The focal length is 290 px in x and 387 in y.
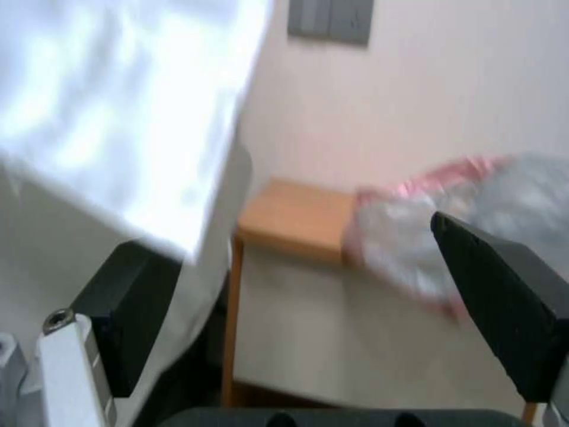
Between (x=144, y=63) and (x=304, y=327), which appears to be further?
(x=304, y=327)

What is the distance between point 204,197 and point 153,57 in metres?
0.035

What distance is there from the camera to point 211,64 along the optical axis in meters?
0.098

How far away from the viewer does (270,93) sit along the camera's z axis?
0.648 m

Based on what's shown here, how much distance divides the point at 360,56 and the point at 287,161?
23.0cm

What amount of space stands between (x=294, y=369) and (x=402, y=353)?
13.3 centimetres

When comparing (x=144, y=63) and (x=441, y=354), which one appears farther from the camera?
(x=441, y=354)

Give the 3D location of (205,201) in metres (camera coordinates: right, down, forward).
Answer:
(-0.025, -0.003, 0.092)

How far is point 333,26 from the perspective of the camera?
61.0 centimetres

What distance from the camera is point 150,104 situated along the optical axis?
3.25 inches

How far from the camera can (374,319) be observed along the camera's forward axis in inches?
13.50

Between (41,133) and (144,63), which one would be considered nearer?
(41,133)

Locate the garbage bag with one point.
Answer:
(473,219)

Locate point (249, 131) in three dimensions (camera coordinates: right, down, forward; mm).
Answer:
(-83, -140, 666)

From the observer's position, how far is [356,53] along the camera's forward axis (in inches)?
24.29

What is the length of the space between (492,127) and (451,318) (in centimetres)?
44.0

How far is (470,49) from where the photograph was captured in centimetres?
59.3

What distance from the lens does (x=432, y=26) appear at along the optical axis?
59.3cm
